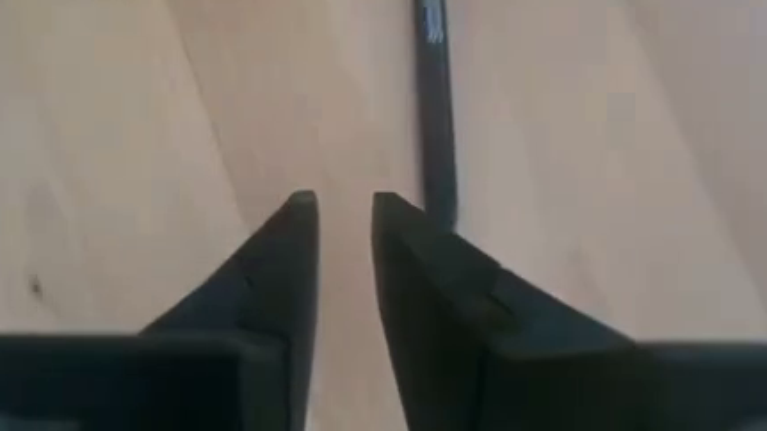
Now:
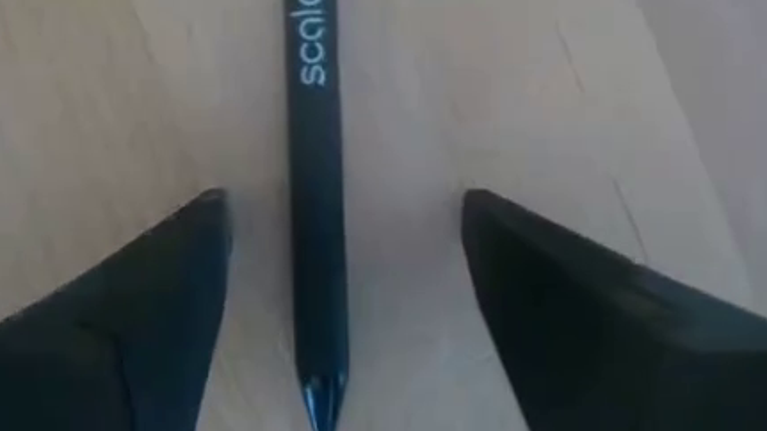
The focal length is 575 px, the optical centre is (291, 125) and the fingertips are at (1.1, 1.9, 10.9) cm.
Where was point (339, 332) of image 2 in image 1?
[457, 194]
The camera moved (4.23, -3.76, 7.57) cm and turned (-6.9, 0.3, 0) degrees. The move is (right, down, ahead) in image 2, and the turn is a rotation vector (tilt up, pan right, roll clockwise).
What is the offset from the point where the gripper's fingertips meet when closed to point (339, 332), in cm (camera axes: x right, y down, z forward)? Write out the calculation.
Match in image 1: (457, 194)
Lens distortion: small
Without the rotation = (457, 194) rotated by (6.9, -0.3, 0) degrees = (453, 124)
Shift in y = 124 - 332 = -208 px
Pixels from centre = 124 - 125 = -1 px
Depth = (focal length * move down - pixels from centre * move ahead) / shift = (575 * (-3.76) - (-1) * 7.57) / (-208) = (-2162 - (-7.57)) / (-208) = -2154.43 / (-208) = 10.4 cm
Right of the camera = (x - centre x) * depth / focal length = (339 - 291) * 10.4 / 575 = 0.9 cm
Down from the camera = (y - centre y) * depth / focal length = (332 - 125) * 10.4 / 575 = 3.7 cm
Offset = (right, down, depth) - fingertips = (0.9, 3.7, 10.4) - (1.1, 1.9, 10.9) = (-0.2, 1.8, -0.5) cm
If I closed now, would that point be between the fingertips? maybe
